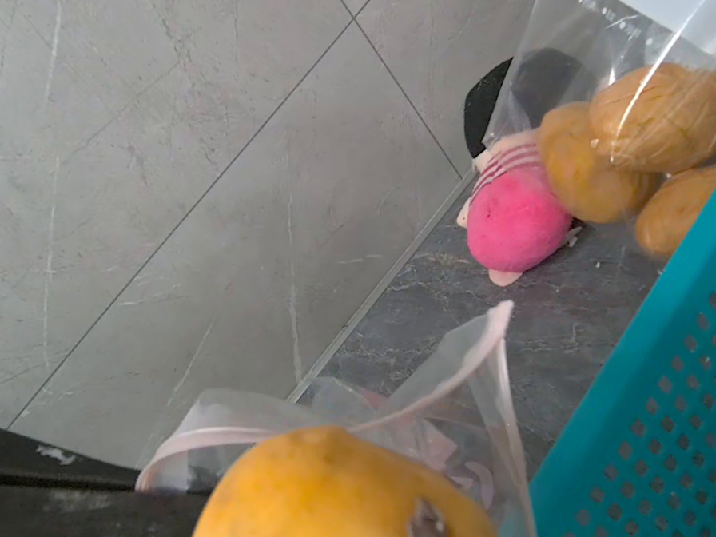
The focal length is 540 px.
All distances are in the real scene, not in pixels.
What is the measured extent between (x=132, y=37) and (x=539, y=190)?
0.352m

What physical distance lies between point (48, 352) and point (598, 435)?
466 millimetres

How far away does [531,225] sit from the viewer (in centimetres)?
39.2

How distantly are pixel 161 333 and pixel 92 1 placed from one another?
0.283m

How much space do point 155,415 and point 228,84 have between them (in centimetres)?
31.9

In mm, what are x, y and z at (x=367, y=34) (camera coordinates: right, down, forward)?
(7, -220, 546)

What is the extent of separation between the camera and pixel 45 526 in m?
0.123

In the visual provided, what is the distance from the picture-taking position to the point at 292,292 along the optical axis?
582 mm

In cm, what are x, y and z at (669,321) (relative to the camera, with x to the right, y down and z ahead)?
(12.8, 2.1, 22.9)

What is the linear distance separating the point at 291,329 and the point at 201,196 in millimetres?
170

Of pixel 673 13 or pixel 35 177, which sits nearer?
pixel 673 13

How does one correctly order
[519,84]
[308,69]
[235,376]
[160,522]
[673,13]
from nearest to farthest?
[160,522] < [673,13] < [519,84] < [308,69] < [235,376]

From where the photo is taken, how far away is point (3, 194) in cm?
43.5

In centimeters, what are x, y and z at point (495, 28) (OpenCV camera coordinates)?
(15.2, -25.1, 61.5)

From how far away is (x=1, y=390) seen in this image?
1.553 ft

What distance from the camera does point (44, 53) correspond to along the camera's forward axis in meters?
0.423

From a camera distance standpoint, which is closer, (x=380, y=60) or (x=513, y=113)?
(x=513, y=113)

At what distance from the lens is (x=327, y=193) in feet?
1.873

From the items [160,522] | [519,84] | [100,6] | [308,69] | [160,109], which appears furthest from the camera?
[308,69]

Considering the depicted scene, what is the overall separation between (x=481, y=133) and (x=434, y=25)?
0.579 feet

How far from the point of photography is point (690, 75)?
0.902 feet

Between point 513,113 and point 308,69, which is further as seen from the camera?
point 308,69

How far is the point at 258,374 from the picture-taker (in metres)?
0.588
